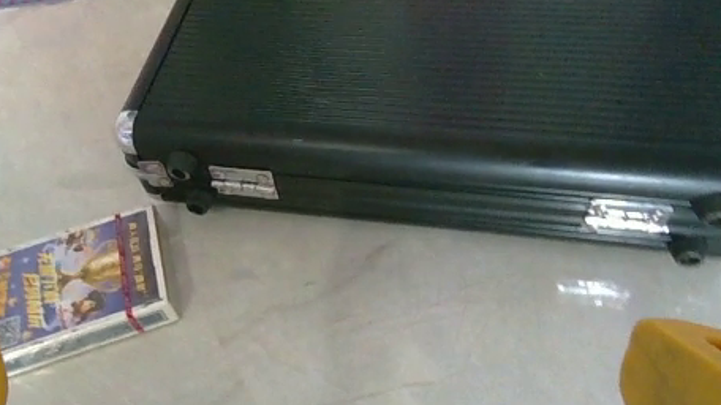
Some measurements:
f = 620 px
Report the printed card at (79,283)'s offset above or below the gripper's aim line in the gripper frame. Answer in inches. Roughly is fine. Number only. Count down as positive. 5
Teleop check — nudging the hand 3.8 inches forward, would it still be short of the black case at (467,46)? yes
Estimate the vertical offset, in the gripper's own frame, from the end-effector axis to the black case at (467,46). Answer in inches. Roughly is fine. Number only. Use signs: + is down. 1
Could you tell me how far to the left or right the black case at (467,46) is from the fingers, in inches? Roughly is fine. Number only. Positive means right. 3
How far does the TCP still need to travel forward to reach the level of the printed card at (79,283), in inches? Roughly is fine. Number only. 6
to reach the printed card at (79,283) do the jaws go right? no
